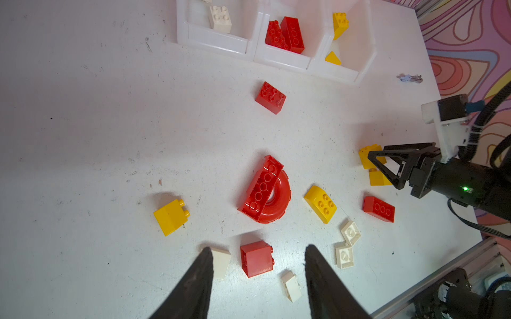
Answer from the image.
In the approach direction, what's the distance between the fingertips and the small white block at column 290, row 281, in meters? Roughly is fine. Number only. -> 0.11
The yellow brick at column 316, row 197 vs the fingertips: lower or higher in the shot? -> higher
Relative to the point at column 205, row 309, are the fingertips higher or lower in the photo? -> higher
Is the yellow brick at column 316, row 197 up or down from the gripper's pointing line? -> down
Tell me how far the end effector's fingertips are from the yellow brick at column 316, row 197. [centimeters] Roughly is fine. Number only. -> 25
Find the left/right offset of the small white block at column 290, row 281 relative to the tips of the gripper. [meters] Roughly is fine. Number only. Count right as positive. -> 0.05
